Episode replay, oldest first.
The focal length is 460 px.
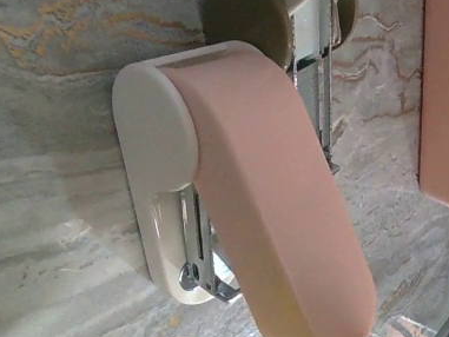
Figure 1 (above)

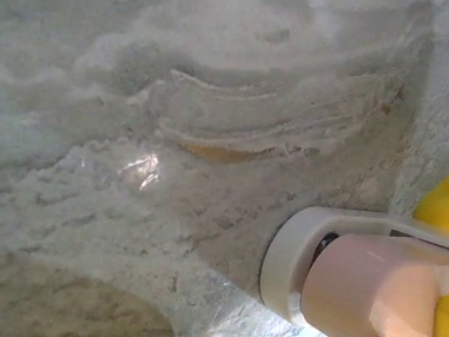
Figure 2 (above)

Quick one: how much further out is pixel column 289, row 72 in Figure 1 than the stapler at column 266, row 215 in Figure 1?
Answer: Pixel column 289, row 72 in Figure 1 sits 2 centimeters further back.
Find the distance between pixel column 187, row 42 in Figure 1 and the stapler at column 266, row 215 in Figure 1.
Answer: About 5 centimeters, straight-line.
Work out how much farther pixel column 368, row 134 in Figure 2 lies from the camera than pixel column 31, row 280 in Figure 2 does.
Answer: Depth difference is 5 centimeters.
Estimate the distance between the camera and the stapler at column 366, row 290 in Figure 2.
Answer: It's about 9 centimeters away.
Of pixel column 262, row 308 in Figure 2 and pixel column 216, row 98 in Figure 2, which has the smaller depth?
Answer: It looks like pixel column 216, row 98 in Figure 2 is nearer.
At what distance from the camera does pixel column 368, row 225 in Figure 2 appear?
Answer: 11 centimeters, roughly.
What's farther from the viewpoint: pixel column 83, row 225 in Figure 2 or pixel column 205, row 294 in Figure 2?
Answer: Probably pixel column 205, row 294 in Figure 2.
